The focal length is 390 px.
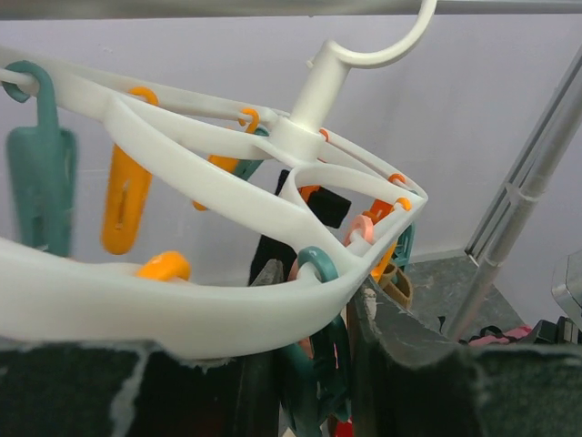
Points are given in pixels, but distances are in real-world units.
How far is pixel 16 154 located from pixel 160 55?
1.247 feet

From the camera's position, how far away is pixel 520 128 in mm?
683

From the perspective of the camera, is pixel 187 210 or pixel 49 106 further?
pixel 187 210

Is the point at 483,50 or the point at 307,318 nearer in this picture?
the point at 307,318

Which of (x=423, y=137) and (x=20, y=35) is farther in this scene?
(x=423, y=137)

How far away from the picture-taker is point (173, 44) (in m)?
0.464

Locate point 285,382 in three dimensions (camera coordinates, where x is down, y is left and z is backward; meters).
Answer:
(0.043, 0.001, -0.102)

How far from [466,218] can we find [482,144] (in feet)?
0.593

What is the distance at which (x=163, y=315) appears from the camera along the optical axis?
0.068 meters

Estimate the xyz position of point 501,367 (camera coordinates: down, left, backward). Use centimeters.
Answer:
(1.2, -1.7, -3.1)

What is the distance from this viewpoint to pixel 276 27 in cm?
48.0

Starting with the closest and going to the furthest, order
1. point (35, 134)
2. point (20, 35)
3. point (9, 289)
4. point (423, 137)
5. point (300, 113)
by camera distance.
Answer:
point (9, 289) → point (35, 134) → point (300, 113) → point (20, 35) → point (423, 137)

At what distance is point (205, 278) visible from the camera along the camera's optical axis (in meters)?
0.712

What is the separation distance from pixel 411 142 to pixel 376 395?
2.048 ft

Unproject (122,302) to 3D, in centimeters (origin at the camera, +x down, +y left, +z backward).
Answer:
(1.4, 2.7, -6.6)

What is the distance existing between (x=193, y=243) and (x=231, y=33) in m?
0.330

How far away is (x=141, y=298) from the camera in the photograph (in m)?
0.067

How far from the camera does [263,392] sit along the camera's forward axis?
0.081m

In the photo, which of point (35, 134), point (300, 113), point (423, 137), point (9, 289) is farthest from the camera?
point (423, 137)

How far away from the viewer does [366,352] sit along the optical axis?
0.078m

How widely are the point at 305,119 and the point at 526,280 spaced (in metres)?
0.758

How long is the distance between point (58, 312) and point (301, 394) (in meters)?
0.063

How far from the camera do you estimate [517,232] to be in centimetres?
41.4
